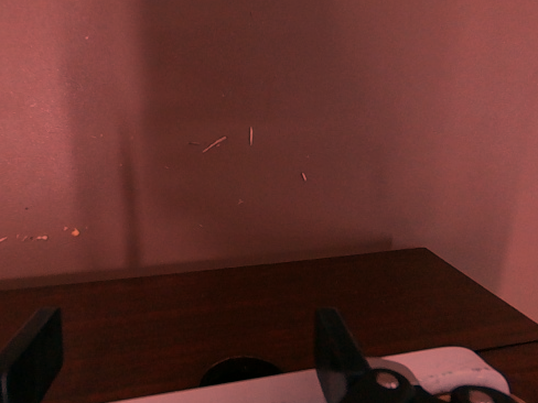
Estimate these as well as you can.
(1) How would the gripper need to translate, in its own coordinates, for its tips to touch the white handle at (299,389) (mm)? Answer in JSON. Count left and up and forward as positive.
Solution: {"left_mm": -40, "up_mm": -18, "forward_mm": -16}
